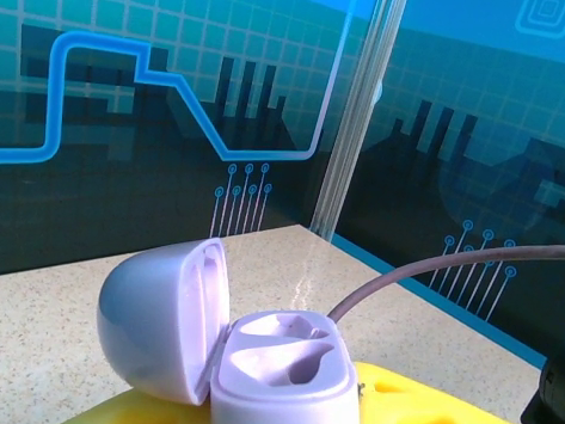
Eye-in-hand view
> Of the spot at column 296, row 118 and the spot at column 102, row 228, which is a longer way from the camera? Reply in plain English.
Probably the spot at column 296, row 118.
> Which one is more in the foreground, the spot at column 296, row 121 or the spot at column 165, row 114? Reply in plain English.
The spot at column 165, row 114, I think.
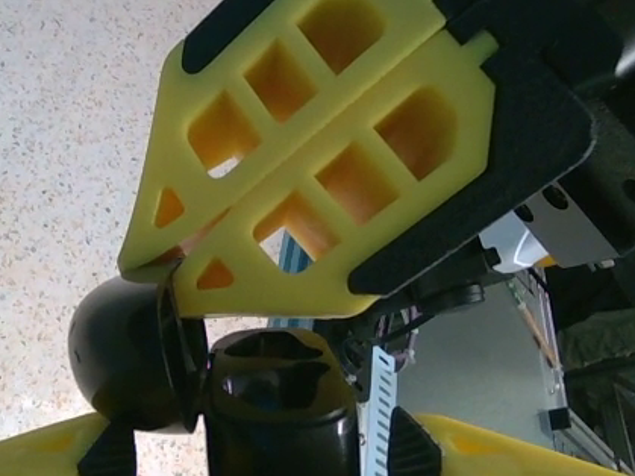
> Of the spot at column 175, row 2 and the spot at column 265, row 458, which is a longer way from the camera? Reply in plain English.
Probably the spot at column 175, row 2.
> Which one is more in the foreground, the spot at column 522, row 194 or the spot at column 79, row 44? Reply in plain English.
The spot at column 522, row 194, I think.
